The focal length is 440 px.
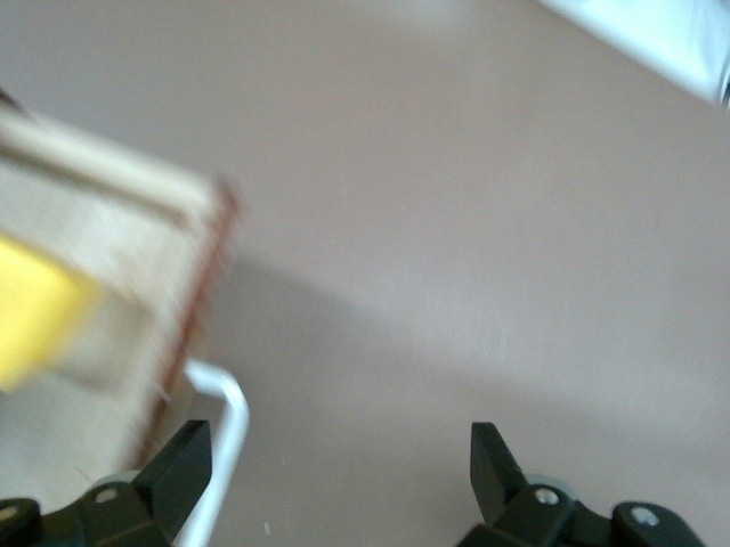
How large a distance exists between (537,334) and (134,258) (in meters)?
0.351

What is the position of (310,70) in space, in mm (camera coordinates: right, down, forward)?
(-50, -181, 382)

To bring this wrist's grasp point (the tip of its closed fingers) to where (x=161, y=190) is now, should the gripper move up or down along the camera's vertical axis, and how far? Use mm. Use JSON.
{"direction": "up", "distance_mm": 101}

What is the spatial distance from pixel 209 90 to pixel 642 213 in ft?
1.451

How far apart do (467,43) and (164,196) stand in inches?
13.67

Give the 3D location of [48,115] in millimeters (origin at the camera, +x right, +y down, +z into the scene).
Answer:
(-240, -122, 329)

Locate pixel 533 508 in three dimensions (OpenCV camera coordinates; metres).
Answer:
(0.038, 0.053, 0.101)

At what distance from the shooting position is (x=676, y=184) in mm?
479

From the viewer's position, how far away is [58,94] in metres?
0.332

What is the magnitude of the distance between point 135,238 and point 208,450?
0.426ft

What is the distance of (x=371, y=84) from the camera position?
39.6cm

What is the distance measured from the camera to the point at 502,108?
0.429 m

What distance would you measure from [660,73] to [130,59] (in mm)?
529

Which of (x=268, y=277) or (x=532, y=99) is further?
(x=532, y=99)

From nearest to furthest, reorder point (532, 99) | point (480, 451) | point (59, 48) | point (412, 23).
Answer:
point (480, 451), point (59, 48), point (412, 23), point (532, 99)

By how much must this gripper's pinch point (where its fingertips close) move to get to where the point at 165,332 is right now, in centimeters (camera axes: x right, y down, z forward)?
(-6.9, -4.1, 0.7)

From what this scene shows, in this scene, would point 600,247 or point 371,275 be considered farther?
point 600,247

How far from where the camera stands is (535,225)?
0.431m

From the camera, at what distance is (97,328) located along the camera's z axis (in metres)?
0.223

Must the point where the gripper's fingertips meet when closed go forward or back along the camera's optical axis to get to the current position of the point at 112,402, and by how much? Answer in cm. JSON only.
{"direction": "forward", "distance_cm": 5.8}

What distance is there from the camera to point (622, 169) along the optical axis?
0.461m

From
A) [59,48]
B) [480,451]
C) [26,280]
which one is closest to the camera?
[480,451]

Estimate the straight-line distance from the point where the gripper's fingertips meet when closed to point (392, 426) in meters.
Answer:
0.230

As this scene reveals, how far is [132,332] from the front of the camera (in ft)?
0.742

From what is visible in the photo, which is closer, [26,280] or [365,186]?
[26,280]

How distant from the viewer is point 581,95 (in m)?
0.453

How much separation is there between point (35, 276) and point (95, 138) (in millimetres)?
223
